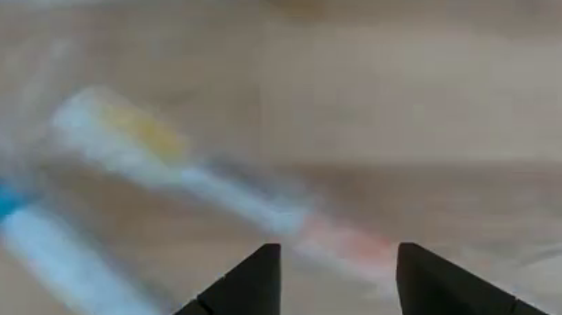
Can you measure the spot at x=477, y=34 to the wrapped orange-and-white toothbrush at x=217, y=186?
Answer:
81 mm
From this vantage point, how far off is the spot at x=105, y=252?
Answer:
136 mm
How far off is the wrapped orange-and-white toothbrush at x=217, y=186 from whoever took this picture?
Answer:
128 mm
Please give distance of the spot at x=232, y=275 from the spot at x=105, y=252.
Answer:
68 mm
Quick one: depth of the spot at x=232, y=275?
Answer:
85 mm
Depth reading at the spot at x=423, y=56?
Answer:
119 mm
Range to the spot at x=191, y=172?
Answer:
127 mm
